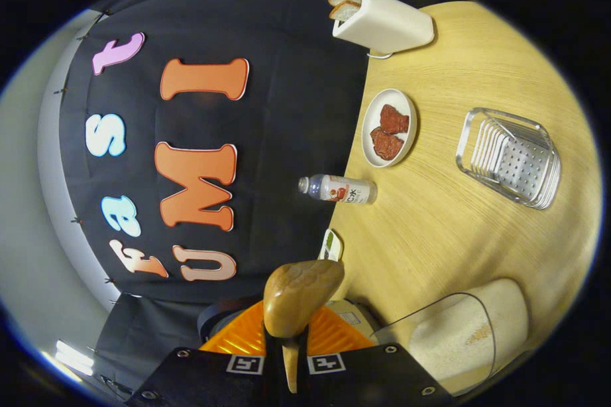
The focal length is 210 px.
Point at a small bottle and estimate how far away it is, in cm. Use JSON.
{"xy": [339, 189], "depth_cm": 46.8}
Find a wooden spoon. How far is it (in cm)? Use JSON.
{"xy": [299, 295], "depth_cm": 8.5}
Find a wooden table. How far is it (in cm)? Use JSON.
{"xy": [441, 231], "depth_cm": 27.6}
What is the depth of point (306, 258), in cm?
92.9
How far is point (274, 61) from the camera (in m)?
0.510
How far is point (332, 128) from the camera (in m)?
0.638
